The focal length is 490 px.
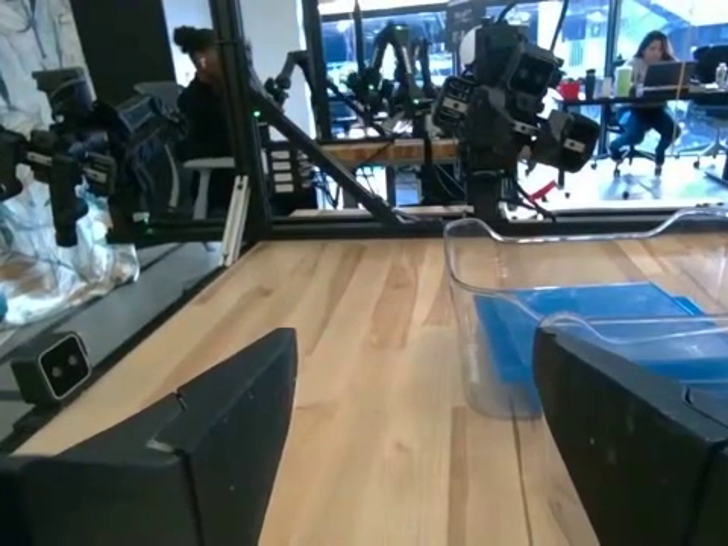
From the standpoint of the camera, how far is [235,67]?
702 millimetres

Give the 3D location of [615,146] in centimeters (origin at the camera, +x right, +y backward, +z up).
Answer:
(175.4, -336.5, 88.4)

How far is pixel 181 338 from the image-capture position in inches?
20.14

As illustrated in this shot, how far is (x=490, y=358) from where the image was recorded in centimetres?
41.6

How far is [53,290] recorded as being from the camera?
2756mm

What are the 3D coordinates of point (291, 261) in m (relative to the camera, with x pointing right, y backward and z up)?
(-0.101, -0.698, 0.016)

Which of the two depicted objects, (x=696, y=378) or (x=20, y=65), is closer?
(x=696, y=378)

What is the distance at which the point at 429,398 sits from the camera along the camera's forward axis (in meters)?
0.384

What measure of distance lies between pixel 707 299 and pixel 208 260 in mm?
635

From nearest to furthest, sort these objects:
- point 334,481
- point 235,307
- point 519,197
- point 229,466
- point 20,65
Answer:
1. point 229,466
2. point 334,481
3. point 235,307
4. point 519,197
5. point 20,65

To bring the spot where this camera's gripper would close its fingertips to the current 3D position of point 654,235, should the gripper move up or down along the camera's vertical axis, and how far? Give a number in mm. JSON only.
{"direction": "up", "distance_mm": 70}

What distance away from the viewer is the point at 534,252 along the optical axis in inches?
25.55

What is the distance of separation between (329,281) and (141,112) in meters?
0.433

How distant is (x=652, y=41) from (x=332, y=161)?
3.307 meters

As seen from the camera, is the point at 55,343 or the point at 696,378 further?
the point at 55,343

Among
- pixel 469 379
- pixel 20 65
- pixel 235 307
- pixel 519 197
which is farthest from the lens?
pixel 20 65

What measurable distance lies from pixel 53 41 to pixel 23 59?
0.359ft

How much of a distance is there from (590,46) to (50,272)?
11.579 feet

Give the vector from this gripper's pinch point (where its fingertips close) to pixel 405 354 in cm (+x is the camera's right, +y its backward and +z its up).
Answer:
(2.3, -33.8, -5.5)

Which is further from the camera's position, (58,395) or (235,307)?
(235,307)

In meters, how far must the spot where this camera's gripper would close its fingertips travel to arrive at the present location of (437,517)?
0.211

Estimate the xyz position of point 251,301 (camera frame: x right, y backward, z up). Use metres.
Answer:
(-0.132, -0.582, -0.033)

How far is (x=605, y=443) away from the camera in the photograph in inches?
3.06

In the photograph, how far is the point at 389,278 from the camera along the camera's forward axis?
0.609 m

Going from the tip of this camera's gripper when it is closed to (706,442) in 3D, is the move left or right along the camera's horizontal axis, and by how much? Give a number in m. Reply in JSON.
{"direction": "right", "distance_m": 0.027}

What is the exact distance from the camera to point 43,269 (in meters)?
2.691

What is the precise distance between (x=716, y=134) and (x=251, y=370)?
4.019m
